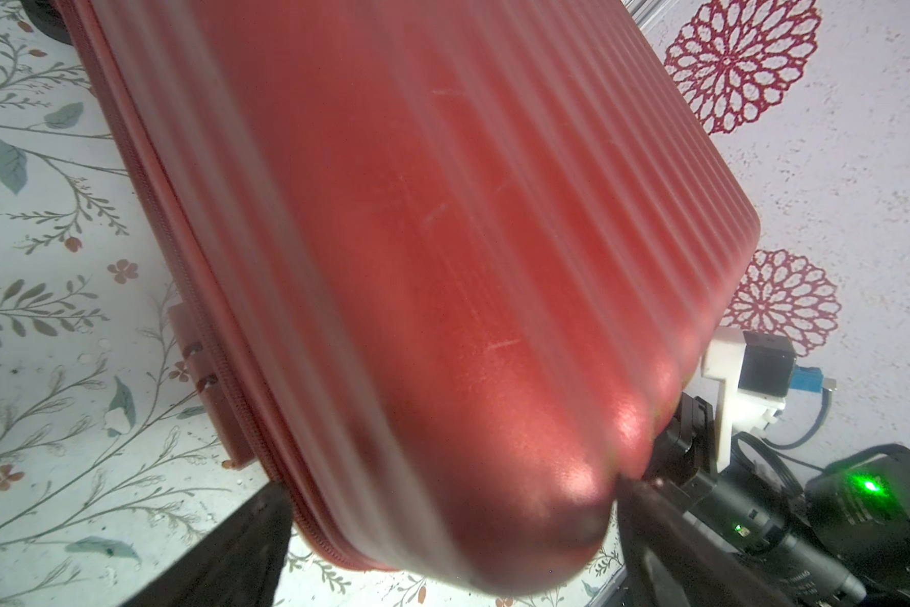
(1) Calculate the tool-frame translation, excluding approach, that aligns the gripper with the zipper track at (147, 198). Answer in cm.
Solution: left 9.1 centimeters, then up 6.9 centimeters
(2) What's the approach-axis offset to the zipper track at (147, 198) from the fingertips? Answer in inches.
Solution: 1.5 inches
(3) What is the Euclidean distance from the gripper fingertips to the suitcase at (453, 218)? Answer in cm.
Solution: 7.1 centimeters
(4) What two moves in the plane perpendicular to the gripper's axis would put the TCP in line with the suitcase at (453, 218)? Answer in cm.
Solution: left 0.2 centimeters, then up 6.7 centimeters
